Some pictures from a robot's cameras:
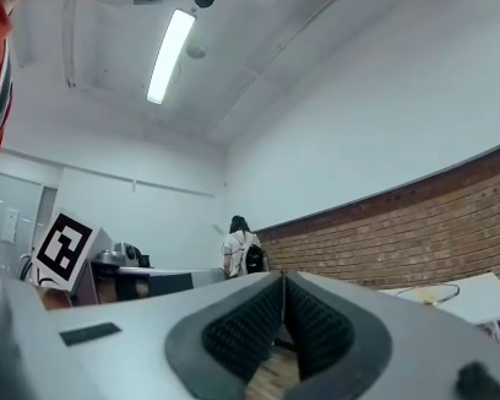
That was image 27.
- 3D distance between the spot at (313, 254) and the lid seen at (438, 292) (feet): 4
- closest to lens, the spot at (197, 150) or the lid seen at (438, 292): lid seen at (438, 292)
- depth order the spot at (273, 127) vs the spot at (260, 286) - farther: spot at (273, 127)
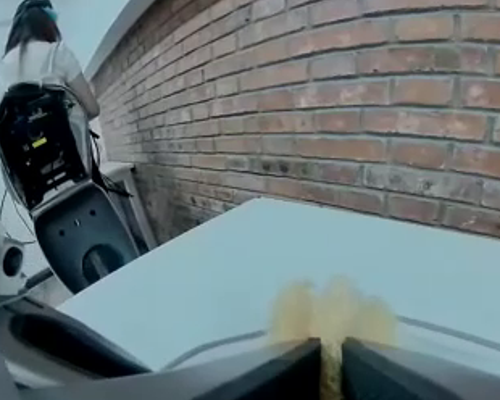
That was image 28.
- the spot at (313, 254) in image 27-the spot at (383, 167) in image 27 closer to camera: spot at (383, 167) in image 27
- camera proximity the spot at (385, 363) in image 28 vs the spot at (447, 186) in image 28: spot at (385, 363) in image 28
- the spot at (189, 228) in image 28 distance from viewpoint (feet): 4
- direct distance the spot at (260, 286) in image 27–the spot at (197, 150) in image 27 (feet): 11
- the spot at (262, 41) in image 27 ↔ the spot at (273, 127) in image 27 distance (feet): 4
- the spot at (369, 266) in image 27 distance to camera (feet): 4
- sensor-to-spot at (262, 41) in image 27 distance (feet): 6
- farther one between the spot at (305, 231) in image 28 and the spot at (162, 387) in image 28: spot at (305, 231) in image 28
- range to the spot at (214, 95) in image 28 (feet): 3
